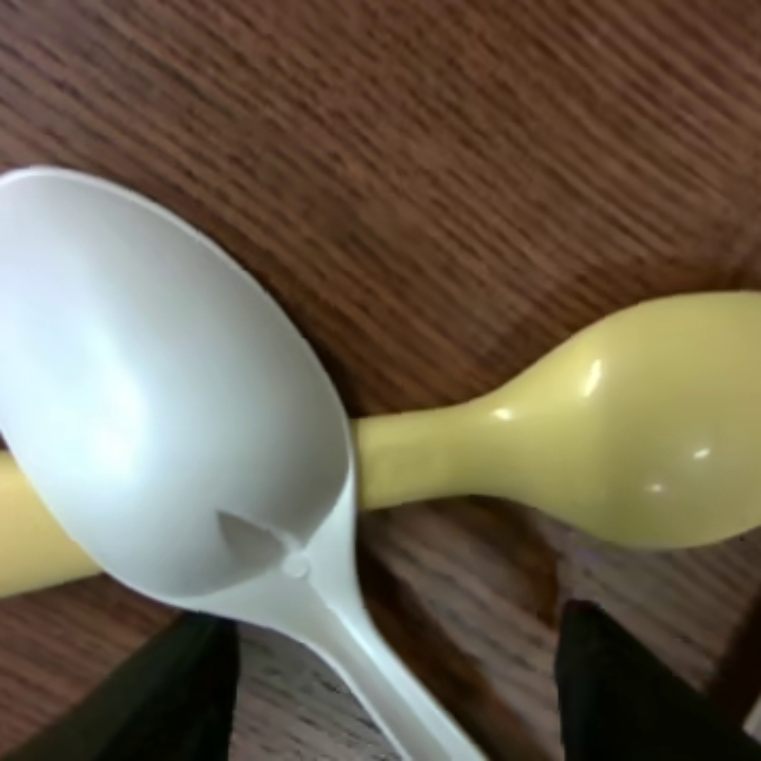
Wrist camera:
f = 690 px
<question>Figure out whether the white spoon at [170, 413] lies left or right of the hand.</question>
<answer>left</answer>
<question>So is the yellow spoon at [671, 430] left of the fingers, or right of them?</question>
<answer>right</answer>
<question>Tell me the up/down offset of the yellow spoon at [671, 430] relative to the end effector's line of sight in the wrist image. Report lengths in inches. Number only. Count up as positive.</question>
<answer>+1.2</answer>
